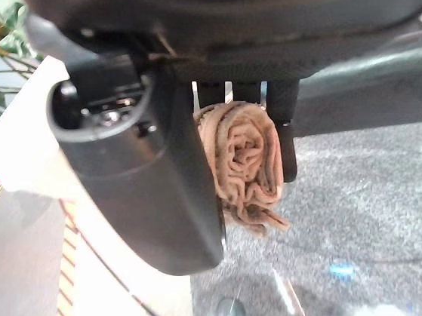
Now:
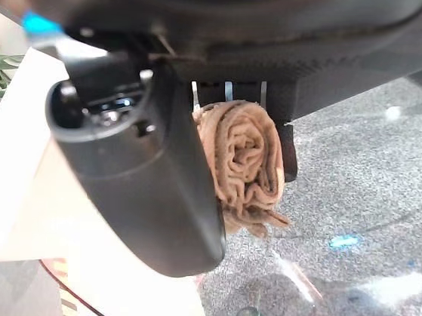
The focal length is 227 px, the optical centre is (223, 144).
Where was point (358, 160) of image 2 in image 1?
[385, 190]
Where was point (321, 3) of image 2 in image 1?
on the gripper
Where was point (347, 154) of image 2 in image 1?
[375, 181]
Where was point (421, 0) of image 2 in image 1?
on the gripper
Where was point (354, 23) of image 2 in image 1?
on the gripper
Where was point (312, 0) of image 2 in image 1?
on the gripper
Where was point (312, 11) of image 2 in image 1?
on the gripper
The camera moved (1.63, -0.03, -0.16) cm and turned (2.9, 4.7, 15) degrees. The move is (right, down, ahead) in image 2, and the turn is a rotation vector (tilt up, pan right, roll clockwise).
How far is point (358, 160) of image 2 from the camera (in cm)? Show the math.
Match in image 1: (385, 190)
Lens distortion: small
With the camera's turn undone = (385, 190) rotated by (-2.9, -4.7, -15) degrees = (367, 160)
Disparity in x = 367 - 358 = 9 px, too small to triangulate
Depth ~ 48.3 cm
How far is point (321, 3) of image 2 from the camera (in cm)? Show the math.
Match in image 1: it moves with the camera, so can't triangulate
Depth ~ 4.6 cm
